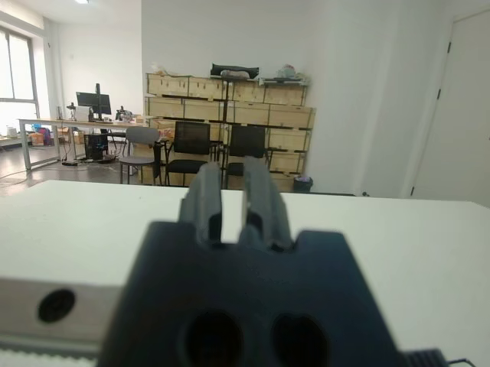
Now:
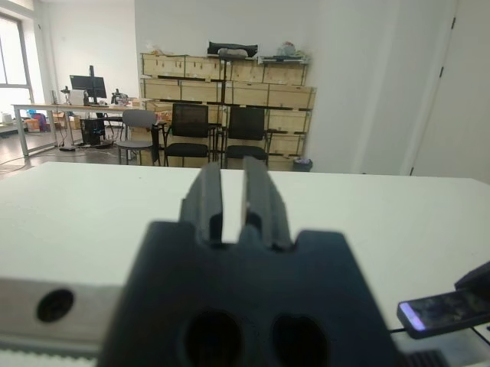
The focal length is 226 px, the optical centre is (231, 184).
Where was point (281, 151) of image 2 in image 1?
[281, 168]
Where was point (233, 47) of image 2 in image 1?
[235, 69]
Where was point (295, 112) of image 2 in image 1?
[295, 131]
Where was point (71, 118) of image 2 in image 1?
[75, 133]
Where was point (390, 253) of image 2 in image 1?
[393, 280]
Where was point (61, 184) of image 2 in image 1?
[63, 202]
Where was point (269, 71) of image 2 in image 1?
[270, 92]
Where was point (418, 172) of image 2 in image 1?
[418, 193]
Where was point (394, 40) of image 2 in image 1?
[391, 64]
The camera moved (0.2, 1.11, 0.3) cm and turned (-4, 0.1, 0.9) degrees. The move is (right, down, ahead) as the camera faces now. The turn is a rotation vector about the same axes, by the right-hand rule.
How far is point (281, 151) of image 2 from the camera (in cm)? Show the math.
Match in image 1: (281, 168)
Lens distortion: small
With the camera's turn undone = (281, 168) rotated by (4, -0.1, -0.9) degrees = (281, 151)
Shift in x = 281 - 281 = 0 px, too small to triangulate
Estimated depth ~ 249.0 cm
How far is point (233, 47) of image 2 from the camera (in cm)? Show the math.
Match in image 1: (235, 69)
Lens distortion: small
With the camera's turn undone = (235, 69) rotated by (4, -0.1, -0.9) degrees = (233, 48)
Shift in y = 48 - 47 = 1 px, too small to triangulate
Estimated depth ~ 221.2 cm
